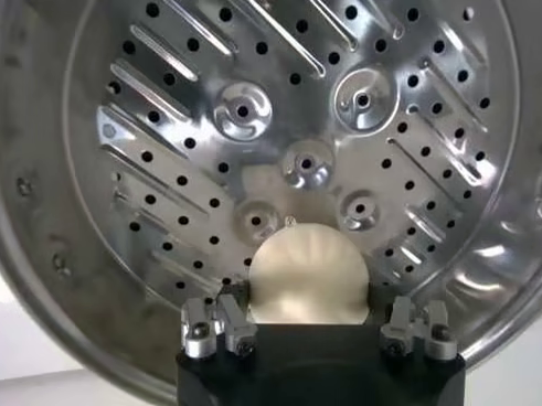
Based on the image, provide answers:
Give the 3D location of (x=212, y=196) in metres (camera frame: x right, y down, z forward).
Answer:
(-0.037, -0.004, 0.237)

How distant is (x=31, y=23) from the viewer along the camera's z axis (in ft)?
0.494

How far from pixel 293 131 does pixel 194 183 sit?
0.227 feet

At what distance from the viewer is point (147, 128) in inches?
8.50

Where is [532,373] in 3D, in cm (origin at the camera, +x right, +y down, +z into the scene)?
(32.3, 21.1, 42.9)

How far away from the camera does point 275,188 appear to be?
238 millimetres

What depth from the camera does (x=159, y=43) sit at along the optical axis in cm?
19.7

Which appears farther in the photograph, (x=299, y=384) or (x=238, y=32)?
(x=238, y=32)

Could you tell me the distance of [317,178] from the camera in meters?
0.236

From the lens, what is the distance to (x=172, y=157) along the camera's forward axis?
0.224 meters

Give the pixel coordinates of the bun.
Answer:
(307,278)

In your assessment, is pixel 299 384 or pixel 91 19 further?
pixel 91 19

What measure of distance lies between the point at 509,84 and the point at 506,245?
103 millimetres

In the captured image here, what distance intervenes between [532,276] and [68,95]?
0.284 metres

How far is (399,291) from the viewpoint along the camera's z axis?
10.99 inches

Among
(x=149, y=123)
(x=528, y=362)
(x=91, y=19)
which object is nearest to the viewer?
(x=91, y=19)

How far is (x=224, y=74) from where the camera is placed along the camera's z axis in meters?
0.205

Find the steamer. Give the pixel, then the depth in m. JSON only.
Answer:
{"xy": [66, 198], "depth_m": 0.212}

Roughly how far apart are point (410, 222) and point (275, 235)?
0.098 metres
